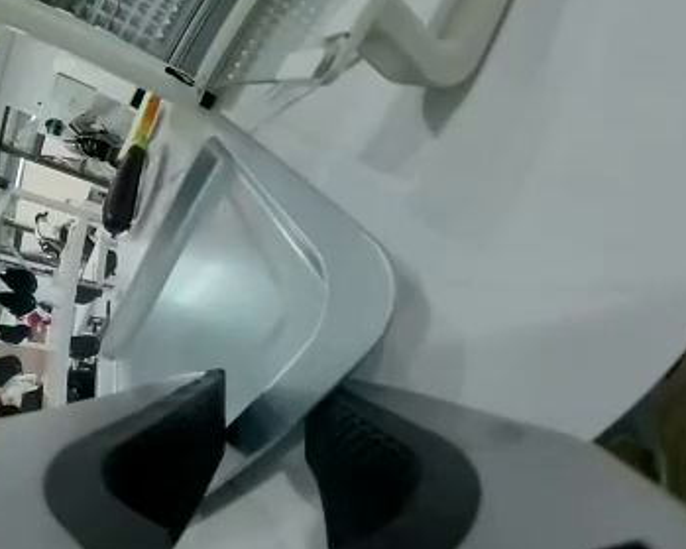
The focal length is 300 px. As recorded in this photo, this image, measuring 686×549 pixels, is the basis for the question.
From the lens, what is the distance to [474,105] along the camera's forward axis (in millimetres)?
96

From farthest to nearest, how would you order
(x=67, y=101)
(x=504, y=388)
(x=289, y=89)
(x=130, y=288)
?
(x=67, y=101)
(x=130, y=288)
(x=289, y=89)
(x=504, y=388)

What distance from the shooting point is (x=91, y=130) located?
257.7cm

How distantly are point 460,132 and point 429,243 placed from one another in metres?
0.04

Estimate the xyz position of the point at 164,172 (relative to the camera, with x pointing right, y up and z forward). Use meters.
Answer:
(-0.215, 0.124, 0.303)

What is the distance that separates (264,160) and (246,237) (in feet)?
0.15

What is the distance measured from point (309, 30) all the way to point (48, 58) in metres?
4.82

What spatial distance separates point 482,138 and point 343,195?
5.9 centimetres

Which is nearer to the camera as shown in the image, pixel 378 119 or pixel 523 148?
pixel 523 148

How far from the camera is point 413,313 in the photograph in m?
0.10

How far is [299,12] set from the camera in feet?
0.60

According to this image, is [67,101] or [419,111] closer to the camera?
[419,111]

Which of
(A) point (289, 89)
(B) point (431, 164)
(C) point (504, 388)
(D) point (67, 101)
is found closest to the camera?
(C) point (504, 388)

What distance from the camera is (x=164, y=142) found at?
333 millimetres

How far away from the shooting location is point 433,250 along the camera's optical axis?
100 millimetres

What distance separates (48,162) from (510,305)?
580.3 centimetres

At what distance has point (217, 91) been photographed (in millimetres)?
252

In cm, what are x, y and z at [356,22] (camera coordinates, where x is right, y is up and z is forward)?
(0.7, 6.1, 5.9)

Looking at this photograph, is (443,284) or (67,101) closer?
(443,284)

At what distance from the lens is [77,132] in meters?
2.46

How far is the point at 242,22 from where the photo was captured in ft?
0.65

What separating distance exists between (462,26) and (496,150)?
47 millimetres

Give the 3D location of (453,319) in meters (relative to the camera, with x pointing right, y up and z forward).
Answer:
(0.033, -0.014, 0.092)
